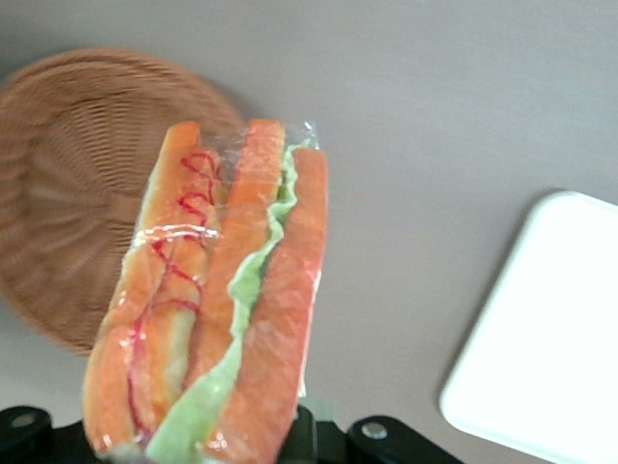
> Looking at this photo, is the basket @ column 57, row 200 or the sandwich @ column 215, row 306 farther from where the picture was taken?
The basket is further.
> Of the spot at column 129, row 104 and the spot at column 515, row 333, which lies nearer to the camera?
Going with the spot at column 129, row 104.
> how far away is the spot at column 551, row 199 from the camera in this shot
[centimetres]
Maybe 48.3 cm.
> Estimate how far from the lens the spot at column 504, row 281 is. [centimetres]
About 50.7 cm.
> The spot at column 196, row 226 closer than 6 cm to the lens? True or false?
false
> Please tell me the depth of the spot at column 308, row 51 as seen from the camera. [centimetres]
Roughly 45.1 cm from the viewpoint.
